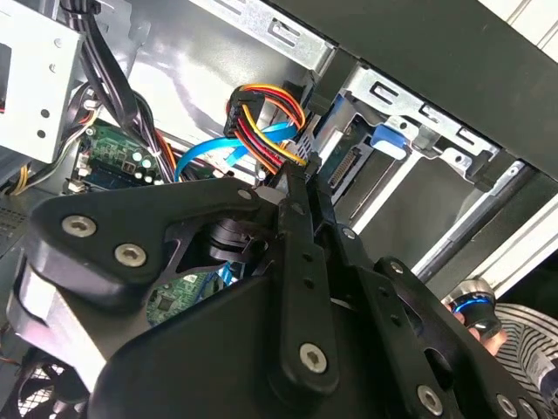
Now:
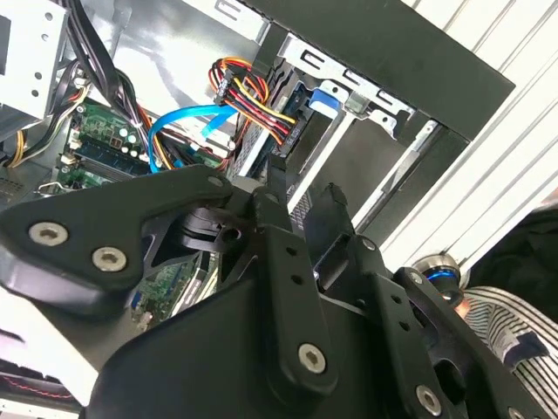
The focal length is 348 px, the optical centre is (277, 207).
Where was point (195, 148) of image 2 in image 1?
[218, 176]
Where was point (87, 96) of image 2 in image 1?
[98, 117]
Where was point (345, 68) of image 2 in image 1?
[423, 103]
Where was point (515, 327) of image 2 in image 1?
[548, 350]
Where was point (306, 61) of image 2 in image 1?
[376, 94]
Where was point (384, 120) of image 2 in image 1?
[458, 159]
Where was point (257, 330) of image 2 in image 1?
on the gripper
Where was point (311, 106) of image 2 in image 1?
[373, 144]
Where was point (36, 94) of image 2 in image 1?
[42, 135]
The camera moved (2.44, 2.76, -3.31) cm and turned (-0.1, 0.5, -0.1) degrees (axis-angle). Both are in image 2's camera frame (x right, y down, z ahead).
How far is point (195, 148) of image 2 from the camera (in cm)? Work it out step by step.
In image 1: (218, 176)
Lens distortion: small
With the camera's turn undone = (218, 176) rotated by (0.1, -0.5, 0.1) degrees = (215, 175)
Parallax in y = 175 - 148 = 27 px
Pixels from centre = 175 - 207 = -32 px
Depth = (focal length * move down - pixels from centre * move ahead) / parallax = (348 * 2.76 - (-32) * (-3.31)) / 27 = (960.48 - 105.92) / 27 = 854.56 / 27 = 31.7 cm
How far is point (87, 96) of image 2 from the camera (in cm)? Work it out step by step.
In image 1: (98, 117)
Lens distortion: small
With the camera's turn undone = (98, 117) rotated by (0.1, -0.5, 0.1) degrees = (94, 116)
Parallax in y = 116 - 96 = 20 px
Pixels from centre = 116 - 207 = -91 px
Depth = (focal length * move down - pixels from centre * move ahead) / parallax = (348 * 2.76 - (-91) * (-3.31)) / 20 = (960.48 - 301.21) / 20 = 659.27 / 20 = 33.0 cm
